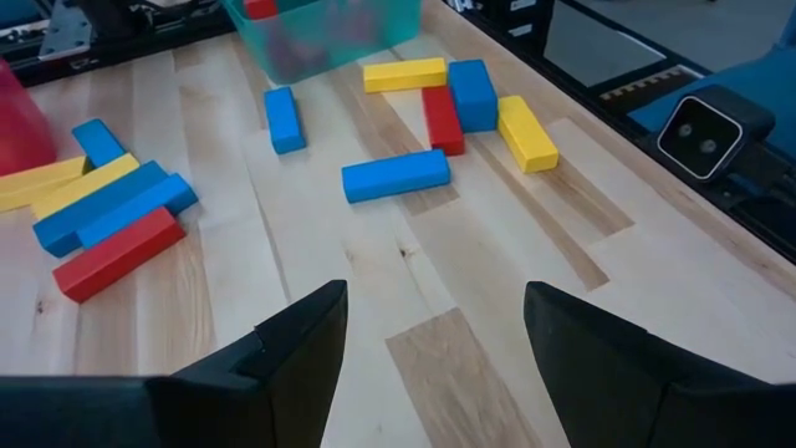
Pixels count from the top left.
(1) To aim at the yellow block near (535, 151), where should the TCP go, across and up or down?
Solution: right 84mm, then up 9mm
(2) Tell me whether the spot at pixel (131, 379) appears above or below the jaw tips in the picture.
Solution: below
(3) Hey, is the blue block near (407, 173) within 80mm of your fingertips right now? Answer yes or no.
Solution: no
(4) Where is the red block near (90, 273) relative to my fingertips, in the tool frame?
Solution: left 206mm, then down 57mm, then forward 128mm
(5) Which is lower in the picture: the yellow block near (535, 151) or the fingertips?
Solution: the fingertips
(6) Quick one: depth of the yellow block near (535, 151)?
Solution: 286mm
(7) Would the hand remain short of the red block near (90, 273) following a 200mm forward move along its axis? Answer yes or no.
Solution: no
